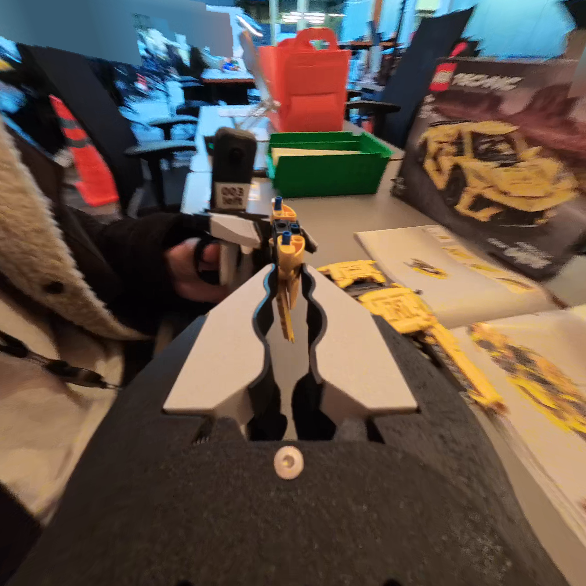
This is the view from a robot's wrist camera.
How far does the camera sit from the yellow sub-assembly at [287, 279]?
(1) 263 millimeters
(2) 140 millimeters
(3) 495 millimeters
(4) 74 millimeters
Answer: (2) 140 millimeters
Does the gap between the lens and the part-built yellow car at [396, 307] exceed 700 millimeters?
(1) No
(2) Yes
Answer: (1) No
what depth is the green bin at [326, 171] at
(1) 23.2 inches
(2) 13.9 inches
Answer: (1) 23.2 inches
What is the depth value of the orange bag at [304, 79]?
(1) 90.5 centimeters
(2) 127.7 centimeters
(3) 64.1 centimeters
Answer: (1) 90.5 centimeters
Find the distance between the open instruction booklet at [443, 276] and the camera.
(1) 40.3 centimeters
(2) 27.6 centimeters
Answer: (1) 40.3 centimeters
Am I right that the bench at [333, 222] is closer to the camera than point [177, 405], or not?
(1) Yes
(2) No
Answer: (2) No
